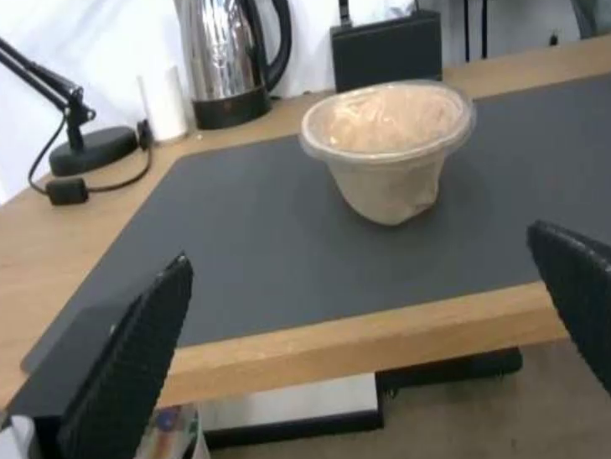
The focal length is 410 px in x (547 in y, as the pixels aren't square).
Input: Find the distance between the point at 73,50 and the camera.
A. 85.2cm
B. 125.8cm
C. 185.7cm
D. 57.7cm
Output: A
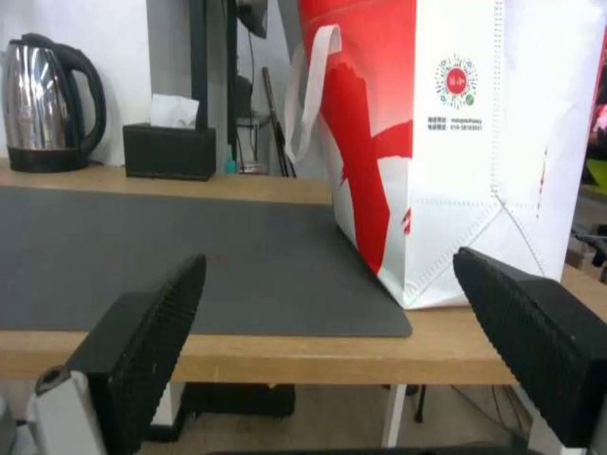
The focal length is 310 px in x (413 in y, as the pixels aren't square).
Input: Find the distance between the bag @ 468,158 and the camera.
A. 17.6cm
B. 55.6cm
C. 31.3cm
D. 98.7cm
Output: C
